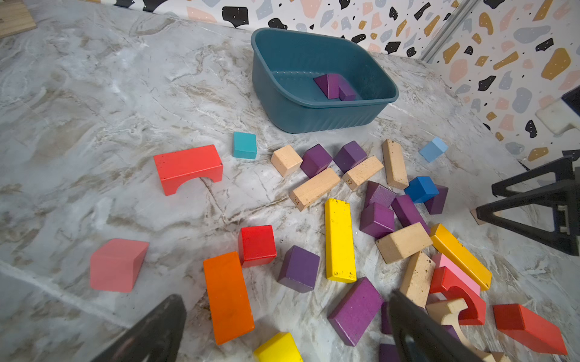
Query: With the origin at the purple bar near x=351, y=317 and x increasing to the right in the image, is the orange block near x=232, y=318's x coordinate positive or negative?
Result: Negative.
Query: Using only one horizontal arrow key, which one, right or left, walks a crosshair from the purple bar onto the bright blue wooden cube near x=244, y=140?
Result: Left.
